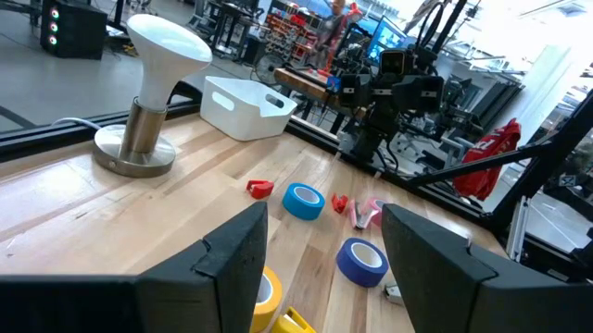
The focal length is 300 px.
Q1. To back off from the blue tape roll seen at (361,259), should the gripper slide right or left?
A1. left

Q2. To put the blue tape roll seen at (361,259) where the yellow roll seen at (271,286) is, should it go right or left in the photo?
A2. left

Q3. After a forward step of 10 inches, would the gripper's fingertips sit short of the yellow roll seen at (271,286)? Yes or no?
A3. no

